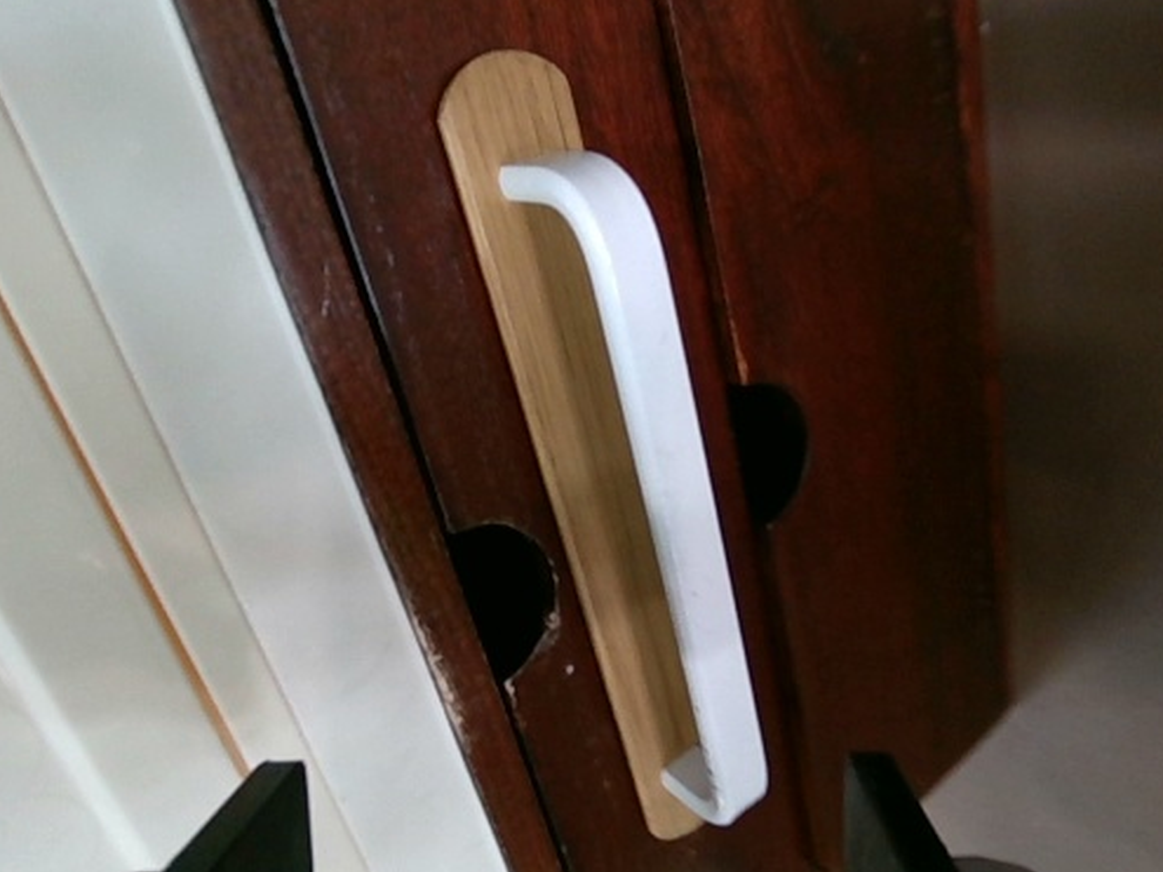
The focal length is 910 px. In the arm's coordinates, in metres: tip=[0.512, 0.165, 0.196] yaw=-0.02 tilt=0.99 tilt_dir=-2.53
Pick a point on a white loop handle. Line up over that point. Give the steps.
White loop handle: at (680, 494)
Where the gripper would land: (1135, 333)
Offset right in the picture ≈ -0.021 m
Offset up in the picture ≈ 0.016 m, after correcting for the viewing angle (in raw pixels, the point is below the landing spot)
Picture right, in the arm's axes = (cos(yaw), sin(yaw)) = (cos(-0.02), sin(-0.02)) = (1.000, -0.020)
Picture up, in the arm's axes = (-sin(yaw), cos(yaw)) = (0.020, 1.000)
Move = offset right × picture right + offset up × picture up = -0.021 × (1.000, -0.020) + 0.016 × (0.020, 1.000) = (-0.021, 0.016) m
New position = tip + move = (0.512, 0.165) + (-0.021, 0.016) = (0.491, 0.181) m
Distance to move = √((-0.021)² + 0.016²) = 0.026 m
Lined up before the move (within 0.02 m)? 0.026 ≥ 0.02, so no
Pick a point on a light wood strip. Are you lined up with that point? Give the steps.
Light wood strip: at (550, 445)
Where the gripper would land: (1135, 333)
Offset right in the picture ≈ -0.051 m
Offset up in the picture ≈ 0.015 m, after correcting for the viewing angle (in raw pixels, the point is below the landing spot)
Picture right, in the arm's axes = (cos(yaw), sin(yaw)) = (cos(-0.02), sin(-0.02)) = (1.000, -0.020)
Picture up, in the arm's axes = (-sin(yaw), cos(yaw)) = (0.020, 1.000)
Move = offset right × picture right + offset up × picture up = -0.051 × (1.000, -0.020) + 0.015 × (0.020, 1.000) = (-0.051, 0.016) m
New position = tip + move = (0.512, 0.165) + (-0.051, 0.016) = (0.461, 0.181) m
Distance to move = √((-0.051)² + 0.016²) = 0.053 m
Lined up (within 0.02 m)? 0.053 ≥ 0.02, so no
